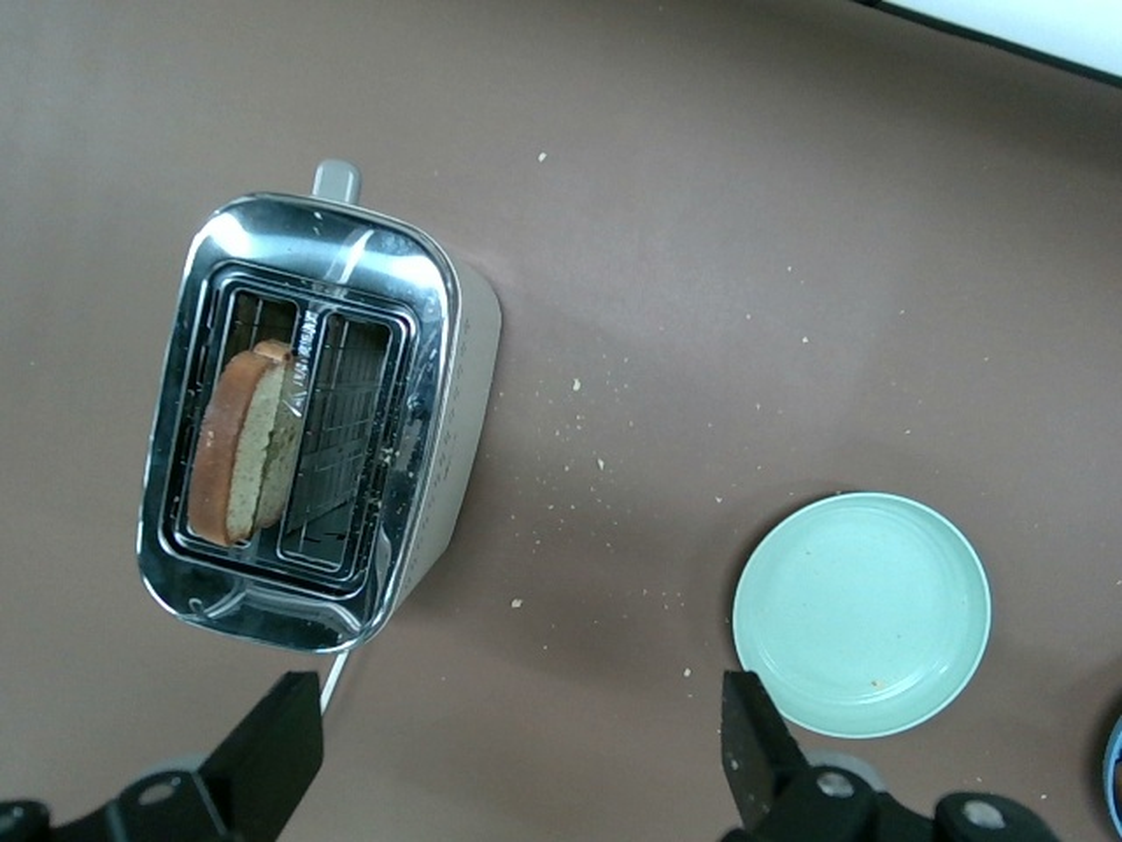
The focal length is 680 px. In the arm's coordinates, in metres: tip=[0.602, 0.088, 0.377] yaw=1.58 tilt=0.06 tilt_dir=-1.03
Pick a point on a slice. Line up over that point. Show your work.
Slice: pixel (248, 441)
Spot straight below the gripper: (579, 449)
Error right in the image ≈ -0.154 m
Error up in the image ≈ 0.039 m
Image right, in the arm's axes = (cos(yaw), sin(yaw)) = (cos(1.58), sin(1.58)) = (-0.009, 1.000)
Image up, in the arm's axes = (-sin(yaw), cos(yaw)) = (-1.000, -0.009)
Move = error right × image right + error up × image up = -0.154 × (-0.009, 1.000) + 0.039 × (-1.000, -0.009) = (-0.038, -0.154) m
New position = tip + move = (0.602, 0.088) + (-0.038, -0.154) = (0.564, -0.066) m
Distance to move = √((-0.038)² + (-0.154)²) = 0.159 m
Lined up to begin with (within 0.02 m)? 0.159 ≥ 0.02, so no
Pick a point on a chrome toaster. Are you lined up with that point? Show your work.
Chrome toaster: pixel (307, 430)
Spot straight below the gripper: (579, 449)
Error right in the image ≈ -0.144 m
Error up in the image ≈ 0.038 m
Image right, in the arm's axes = (cos(yaw), sin(yaw)) = (cos(1.58), sin(1.58)) = (-0.009, 1.000)
Image up, in the arm's axes = (-sin(yaw), cos(yaw)) = (-1.000, -0.009)
Move = error right × image right + error up × image up = -0.144 × (-0.009, 1.000) + 0.038 × (-1.000, -0.009) = (-0.037, -0.144) m
New position = tip + move = (0.602, 0.088) + (-0.037, -0.144) = (0.565, -0.056) m
Distance to move = √((-0.037)² + (-0.144)²) = 0.149 m
Lined up (within 0.02 m)? 0.149 ≥ 0.02, so no
